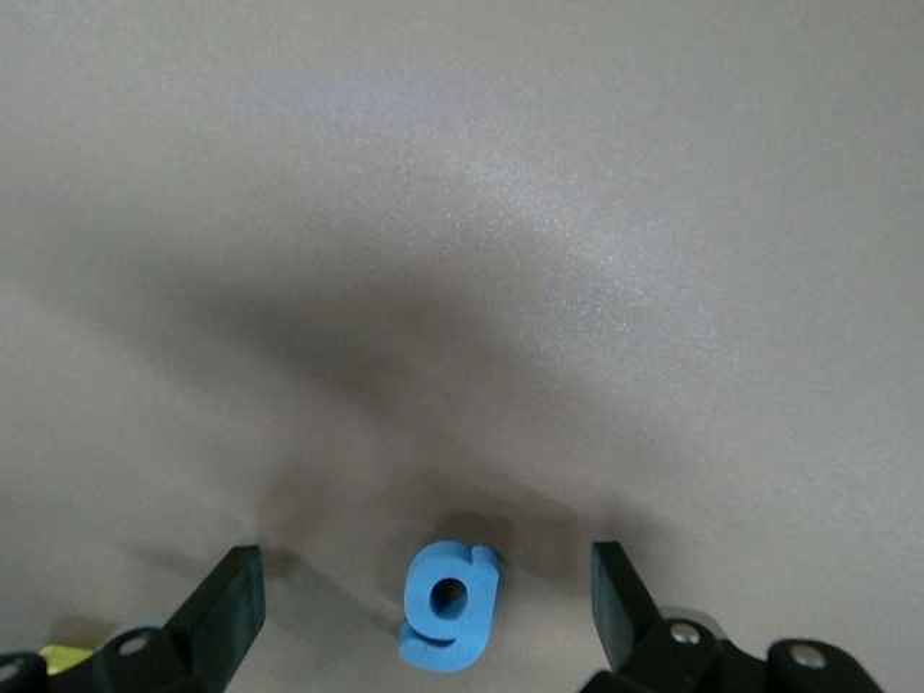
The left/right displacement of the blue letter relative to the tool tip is 0.7 cm right.
